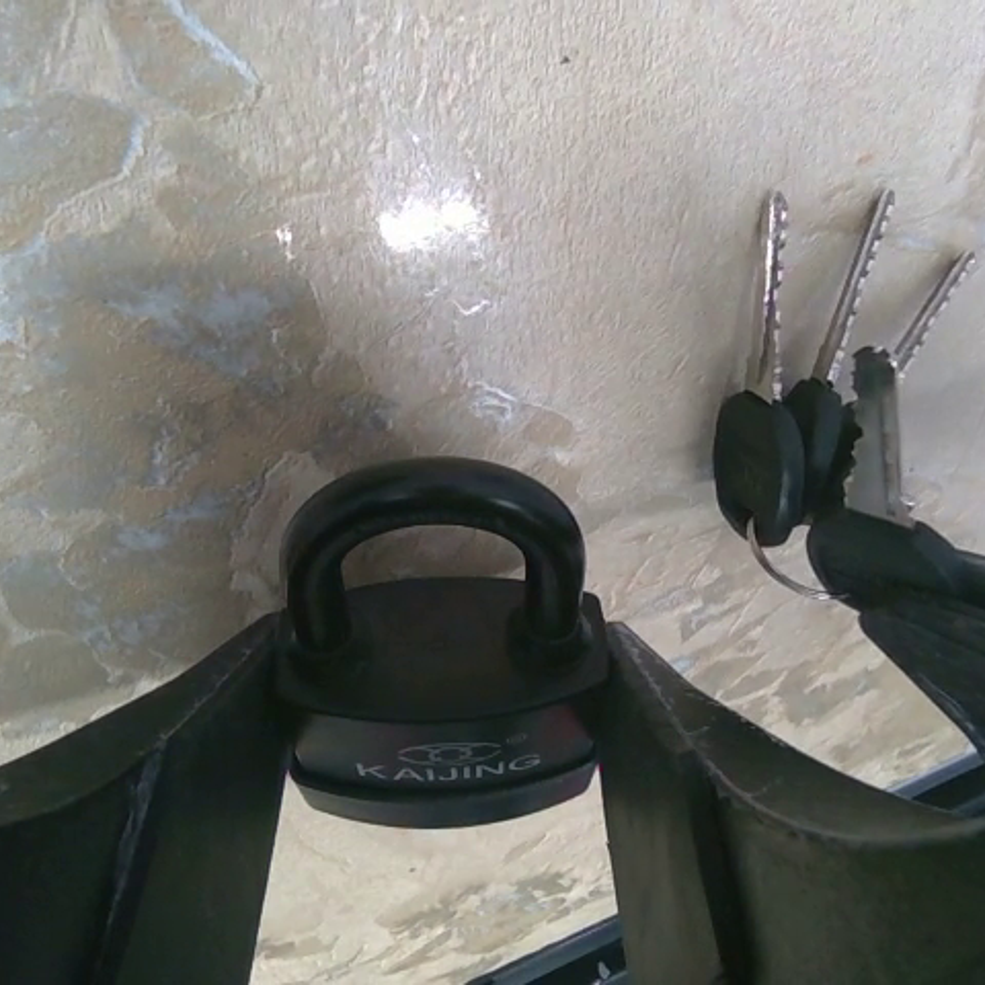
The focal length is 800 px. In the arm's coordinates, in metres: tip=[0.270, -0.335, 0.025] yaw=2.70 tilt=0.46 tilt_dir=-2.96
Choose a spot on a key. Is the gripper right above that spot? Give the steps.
Key: at (756, 436)
Spot straight below the gripper: (444, 631)
Gap right in the picture ≈ 0.059 m
Gap up in the picture ≈ 0.031 m
Picture right, in the arm's axes = (cos(yaw), sin(yaw)) = (cos(2.70), sin(2.70)) = (-0.904, 0.427)
Picture up, in the arm's axes = (-sin(yaw), cos(yaw)) = (-0.427, -0.904)
Move = gap right * picture right + gap up * picture up = 0.059 * (-0.904, 0.427) + 0.031 * (-0.427, -0.904) = (-0.067, -0.003) m
Target = tip + move = (0.270, -0.335) + (-0.067, -0.003) = (0.203, -0.338) m
Length of the move = sqrt((-0.067)^2 + (-0.003)^2) = 0.067 m
Lined up (within 0.02 m)? 0.067 >= 0.02, so no
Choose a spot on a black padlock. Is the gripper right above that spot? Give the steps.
Black padlock: at (442, 696)
Spot straight below the gripper: (444, 631)
Gap right in the picture ≈ -0.011 m
Gap up in the picture ≈ 0.016 m (as if seen from straight overhead; perspective puts the point's pixel below the landing spot)
Picture right, in the arm's axes = (cos(yaw), sin(yaw)) = (cos(2.70), sin(2.70)) = (-0.904, 0.427)
Picture up, in the arm's axes = (-sin(yaw), cos(yaw)) = (-0.427, -0.904)
Move = gap right * picture right + gap up * picture up = -0.011 * (-0.904, 0.427) + 0.016 * (-0.427, -0.904) = (0.003, -0.019) m
Target = tip + move = (0.270, -0.335) + (0.003, -0.019) = (0.273, -0.354) m
Length of the move = sqrt(0.003^2 + (-0.019)^2) = 0.019 m
Lined up (within 0.02 m)? 0.019 < 0.02, so yes
